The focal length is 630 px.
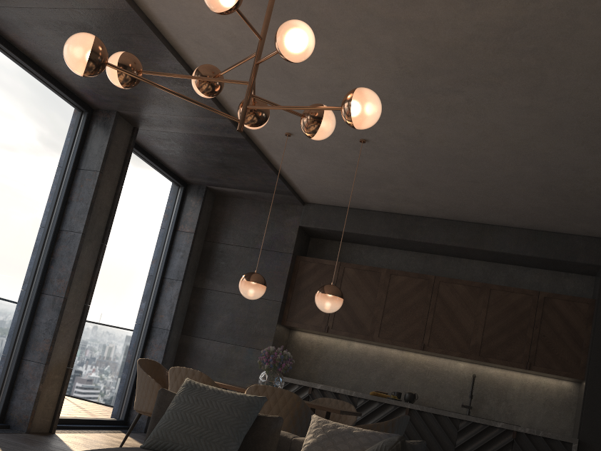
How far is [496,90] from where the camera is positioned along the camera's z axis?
4.29 meters

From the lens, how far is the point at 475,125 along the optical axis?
15.8 feet

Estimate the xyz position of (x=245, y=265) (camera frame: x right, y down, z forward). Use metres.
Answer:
(-0.66, 0.49, 7.68)

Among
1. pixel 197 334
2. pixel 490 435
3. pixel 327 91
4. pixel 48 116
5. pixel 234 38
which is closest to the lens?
pixel 234 38

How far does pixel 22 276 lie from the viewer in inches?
218

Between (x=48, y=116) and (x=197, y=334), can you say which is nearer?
(x=48, y=116)

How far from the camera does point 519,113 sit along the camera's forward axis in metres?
4.50

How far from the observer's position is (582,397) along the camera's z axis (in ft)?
20.2

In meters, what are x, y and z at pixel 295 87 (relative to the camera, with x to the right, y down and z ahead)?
(-0.03, -1.04, 4.91)

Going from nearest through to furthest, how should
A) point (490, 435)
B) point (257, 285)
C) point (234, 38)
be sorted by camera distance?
point (234, 38)
point (257, 285)
point (490, 435)

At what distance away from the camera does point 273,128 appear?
577 centimetres

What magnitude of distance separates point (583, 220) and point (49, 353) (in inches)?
204

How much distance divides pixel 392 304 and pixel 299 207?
1644 millimetres

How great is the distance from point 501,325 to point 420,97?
319cm

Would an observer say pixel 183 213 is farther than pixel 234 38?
Yes

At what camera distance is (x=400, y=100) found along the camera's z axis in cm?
472

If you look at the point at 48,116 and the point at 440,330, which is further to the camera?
the point at 440,330

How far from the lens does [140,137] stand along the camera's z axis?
6.64m

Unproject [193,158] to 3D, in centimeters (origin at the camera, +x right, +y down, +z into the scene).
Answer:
(-114, -71, 689)

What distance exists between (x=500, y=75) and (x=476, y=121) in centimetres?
68

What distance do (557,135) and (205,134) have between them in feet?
10.4

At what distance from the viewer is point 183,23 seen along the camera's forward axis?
440 cm

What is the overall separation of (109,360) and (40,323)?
53.7 inches
